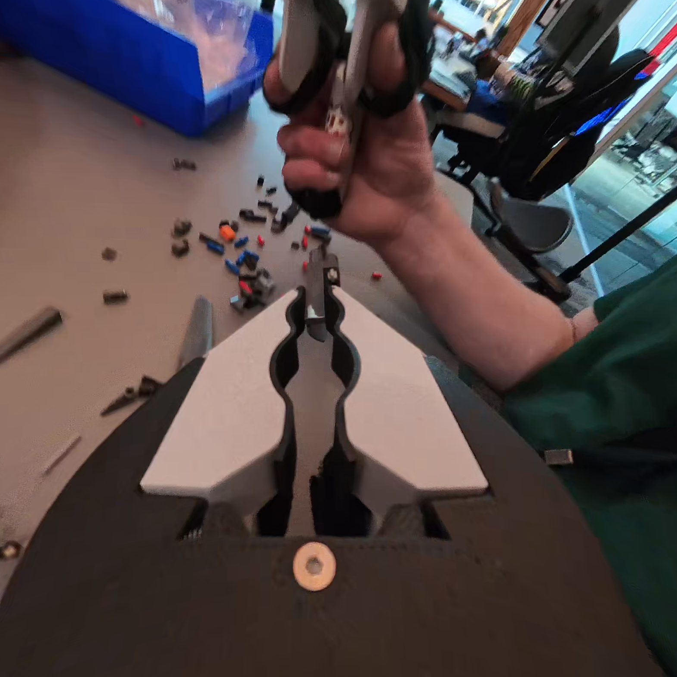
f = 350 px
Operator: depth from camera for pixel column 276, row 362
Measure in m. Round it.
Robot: 0.09 m
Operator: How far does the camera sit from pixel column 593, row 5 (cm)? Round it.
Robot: 122 cm
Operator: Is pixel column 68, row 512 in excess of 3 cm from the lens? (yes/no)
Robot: yes
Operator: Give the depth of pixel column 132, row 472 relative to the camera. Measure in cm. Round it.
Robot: 6 cm
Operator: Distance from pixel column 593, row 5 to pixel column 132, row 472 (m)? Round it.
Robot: 1.88 m
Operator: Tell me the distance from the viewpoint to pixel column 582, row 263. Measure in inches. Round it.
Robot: 39 in
